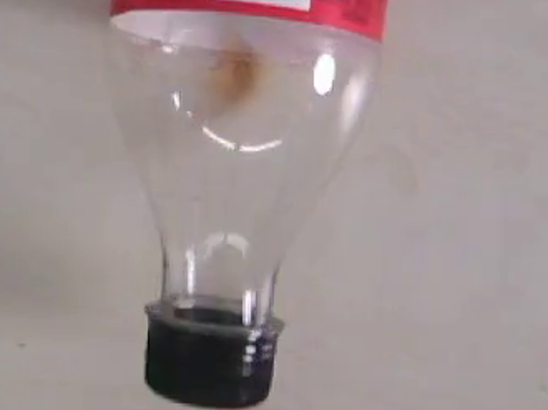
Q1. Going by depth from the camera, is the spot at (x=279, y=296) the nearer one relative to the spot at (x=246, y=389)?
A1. Nope.

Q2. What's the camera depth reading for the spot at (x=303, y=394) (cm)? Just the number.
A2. 22.7

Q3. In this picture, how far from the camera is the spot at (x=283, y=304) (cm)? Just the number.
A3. 22.5

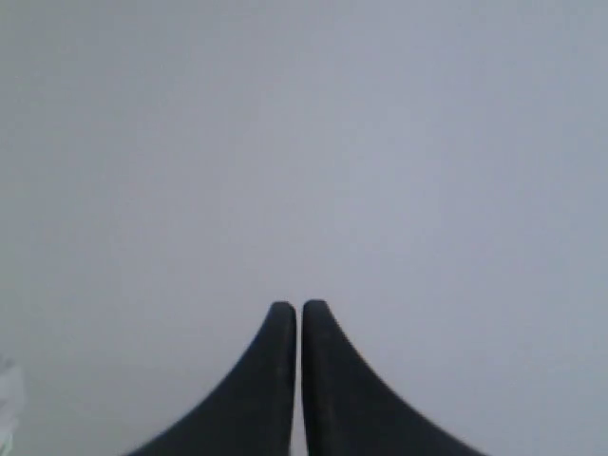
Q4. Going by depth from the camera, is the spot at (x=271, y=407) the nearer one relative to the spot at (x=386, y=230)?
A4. Yep.

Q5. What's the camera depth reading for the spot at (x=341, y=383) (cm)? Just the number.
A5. 7.9

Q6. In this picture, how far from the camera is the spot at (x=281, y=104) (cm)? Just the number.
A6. 41.5

